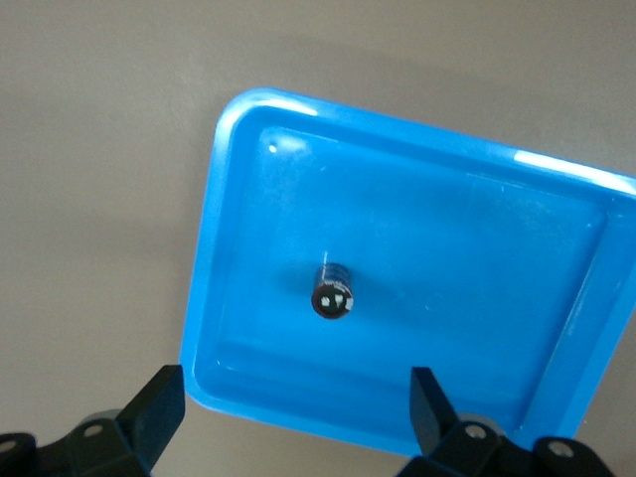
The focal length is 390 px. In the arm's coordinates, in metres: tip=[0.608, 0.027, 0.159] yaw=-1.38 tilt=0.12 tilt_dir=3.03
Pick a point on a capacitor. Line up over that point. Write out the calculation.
Capacitor: pixel (334, 294)
Where the gripper would land: (312, 296)
Gap right in the picture ≈ 0.015 m
Gap up in the picture ≈ 0.001 m
Picture right, in the arm's axes = (cos(yaw), sin(yaw)) = (cos(-1.38), sin(-1.38)) = (0.190, -0.982)
Picture up, in the arm's axes = (-sin(yaw), cos(yaw)) = (0.982, 0.190)
Move = gap right * picture right + gap up * picture up = 0.015 * (0.190, -0.982) + 0.001 * (0.982, 0.190) = (0.004, -0.015) m
Goal = tip + move = (0.608, 0.027) + (0.004, -0.015) = (0.612, 0.012) m
Length of the move = sqrt(0.004^2 + (-0.015)^2) = 0.016 m
Lined up to begin with (within 0.02 m)? 0.016 < 0.02, so yes
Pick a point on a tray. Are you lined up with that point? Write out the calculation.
Tray: pixel (230, 129)
Where the gripper would land: (312, 296)
Gap right in the picture ≈ -0.057 m
Gap up in the picture ≈ 0.118 m
Picture right, in the arm's axes = (cos(yaw), sin(yaw)) = (cos(-1.38), sin(-1.38)) = (0.190, -0.982)
Picture up, in the arm's axes = (-sin(yaw), cos(yaw)) = (0.982, 0.190)
Move = gap right * picture right + gap up * picture up = -0.057 * (0.190, -0.982) + 0.118 * (0.982, 0.190) = (0.105, 0.078) m
Goal = tip + move = (0.608, 0.027) + (0.105, 0.078) = (0.713, 0.105) m
Length of the move = sqrt(0.105^2 + 0.078^2) = 0.131 m
Lined up (within 0.02 m)? 0.131 >= 0.02, so no
